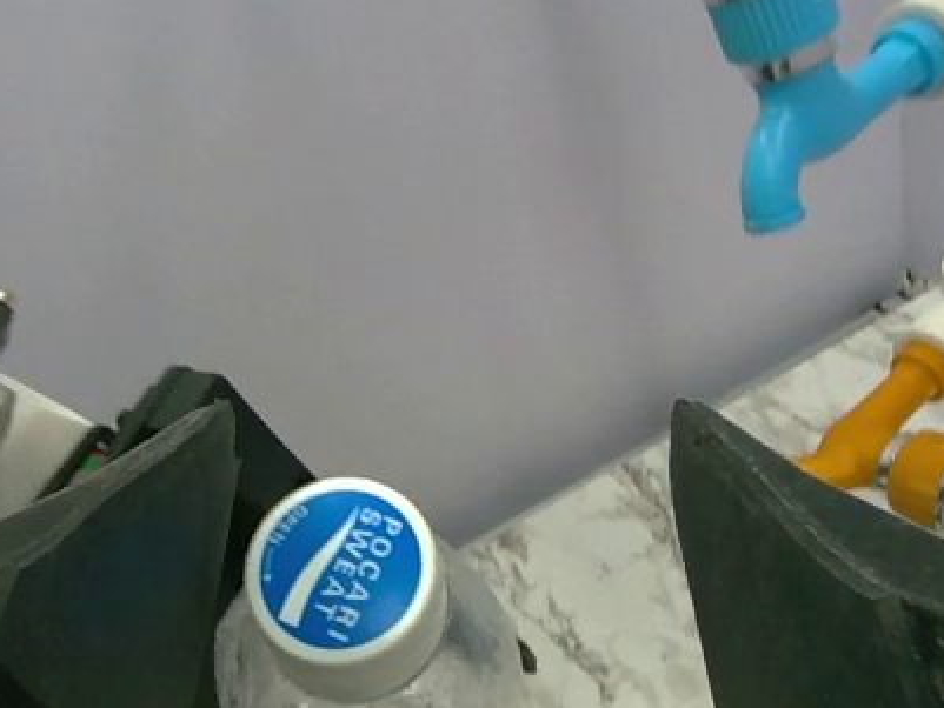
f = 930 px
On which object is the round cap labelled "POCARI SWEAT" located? The cap is on top of a bottle.
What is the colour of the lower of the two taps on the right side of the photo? Orange-yellow
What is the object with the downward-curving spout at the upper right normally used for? It is a tap, which is normally used to control the flow of water.
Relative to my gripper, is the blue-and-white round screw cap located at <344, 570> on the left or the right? left
